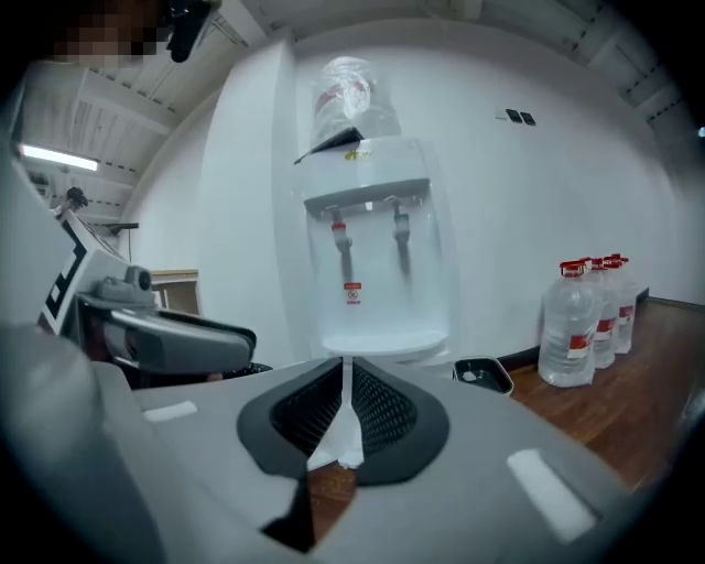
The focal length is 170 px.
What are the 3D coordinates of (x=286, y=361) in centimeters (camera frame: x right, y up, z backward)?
(-23.7, -30.3, -53.8)

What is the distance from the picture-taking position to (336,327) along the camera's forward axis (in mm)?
330

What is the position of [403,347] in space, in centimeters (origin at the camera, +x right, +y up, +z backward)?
(8.7, -11.9, -26.4)

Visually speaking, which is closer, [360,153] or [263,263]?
[360,153]

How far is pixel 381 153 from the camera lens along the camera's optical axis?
0.261 metres

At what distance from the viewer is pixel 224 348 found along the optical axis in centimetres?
8.6

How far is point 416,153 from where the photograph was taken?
251 mm

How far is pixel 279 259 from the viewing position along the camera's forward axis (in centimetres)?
53.2

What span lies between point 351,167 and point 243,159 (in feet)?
2.038

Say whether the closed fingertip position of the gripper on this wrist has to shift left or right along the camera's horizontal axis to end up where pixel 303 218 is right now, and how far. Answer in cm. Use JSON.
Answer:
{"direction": "left", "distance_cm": 8.8}

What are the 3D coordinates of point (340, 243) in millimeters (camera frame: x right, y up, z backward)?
(-20, 58, -279)

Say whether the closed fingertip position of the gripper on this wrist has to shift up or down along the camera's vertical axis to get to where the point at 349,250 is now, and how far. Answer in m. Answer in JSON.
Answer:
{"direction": "up", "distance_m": 0.106}

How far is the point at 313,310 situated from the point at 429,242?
25.0 centimetres

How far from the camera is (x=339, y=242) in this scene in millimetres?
277

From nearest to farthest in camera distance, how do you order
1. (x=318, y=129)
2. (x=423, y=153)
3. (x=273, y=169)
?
(x=423, y=153) < (x=318, y=129) < (x=273, y=169)

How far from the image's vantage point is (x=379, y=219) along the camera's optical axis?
30.6 centimetres

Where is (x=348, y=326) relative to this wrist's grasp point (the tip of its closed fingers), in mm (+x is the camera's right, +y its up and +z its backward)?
(-1, -46, -220)

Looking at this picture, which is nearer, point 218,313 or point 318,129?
point 318,129

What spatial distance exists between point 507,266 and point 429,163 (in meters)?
0.550

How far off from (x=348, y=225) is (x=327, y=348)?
243 mm

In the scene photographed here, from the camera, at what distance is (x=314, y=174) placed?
0.288m

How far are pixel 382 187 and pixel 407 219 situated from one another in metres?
0.081

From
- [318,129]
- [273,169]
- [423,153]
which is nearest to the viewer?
[423,153]

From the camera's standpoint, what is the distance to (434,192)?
0.848ft

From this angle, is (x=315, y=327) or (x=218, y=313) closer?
(x=315, y=327)

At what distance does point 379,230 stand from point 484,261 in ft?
1.631

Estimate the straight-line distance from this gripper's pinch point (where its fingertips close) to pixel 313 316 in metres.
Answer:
0.216
